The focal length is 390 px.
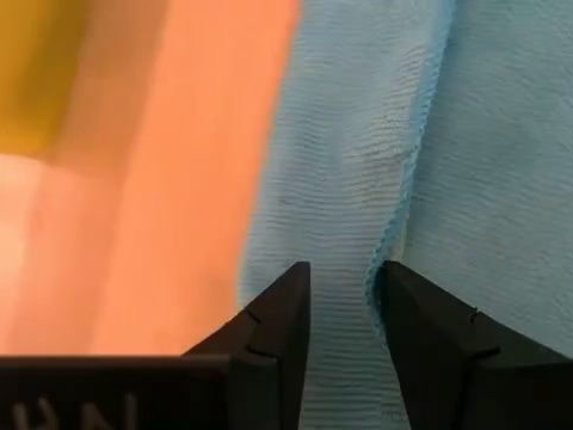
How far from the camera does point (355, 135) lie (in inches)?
4.75

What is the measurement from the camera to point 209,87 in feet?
0.487

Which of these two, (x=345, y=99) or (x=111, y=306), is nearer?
(x=345, y=99)

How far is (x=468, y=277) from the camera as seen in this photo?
0.107 m

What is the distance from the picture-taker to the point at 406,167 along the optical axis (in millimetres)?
111

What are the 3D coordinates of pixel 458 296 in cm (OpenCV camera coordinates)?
(4.9, 2.3, 10.7)

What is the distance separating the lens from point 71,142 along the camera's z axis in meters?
0.174

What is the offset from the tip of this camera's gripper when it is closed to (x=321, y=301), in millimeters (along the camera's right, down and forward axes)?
(-5, 6, 9)

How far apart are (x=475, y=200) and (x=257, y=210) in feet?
0.225

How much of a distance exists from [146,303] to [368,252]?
0.089 meters

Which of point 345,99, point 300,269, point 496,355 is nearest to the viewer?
point 496,355

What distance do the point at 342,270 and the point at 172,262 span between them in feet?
0.220

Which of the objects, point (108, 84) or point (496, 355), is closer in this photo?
point (496, 355)

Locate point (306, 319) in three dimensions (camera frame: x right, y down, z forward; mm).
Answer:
(5, 26, 95)

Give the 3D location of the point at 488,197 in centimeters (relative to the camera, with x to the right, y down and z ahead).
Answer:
(5.8, -0.5, 10.7)

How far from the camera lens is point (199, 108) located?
149mm

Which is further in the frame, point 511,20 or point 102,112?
point 102,112

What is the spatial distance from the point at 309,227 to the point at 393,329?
44 mm

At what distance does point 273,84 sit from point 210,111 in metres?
0.027

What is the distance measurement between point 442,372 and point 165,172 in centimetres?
12.3

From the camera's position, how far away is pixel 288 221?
0.125 m

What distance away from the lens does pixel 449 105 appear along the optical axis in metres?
0.113

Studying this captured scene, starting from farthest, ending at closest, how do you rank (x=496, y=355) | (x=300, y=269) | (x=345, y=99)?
1. (x=345, y=99)
2. (x=300, y=269)
3. (x=496, y=355)

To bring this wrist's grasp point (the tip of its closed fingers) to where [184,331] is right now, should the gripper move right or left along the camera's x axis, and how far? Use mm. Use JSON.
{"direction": "left", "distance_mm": 53}

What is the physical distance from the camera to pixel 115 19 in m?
0.171

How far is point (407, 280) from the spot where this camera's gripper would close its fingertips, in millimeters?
23

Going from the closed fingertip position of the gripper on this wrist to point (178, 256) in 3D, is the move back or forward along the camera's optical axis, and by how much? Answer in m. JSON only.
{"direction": "forward", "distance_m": 0.038}
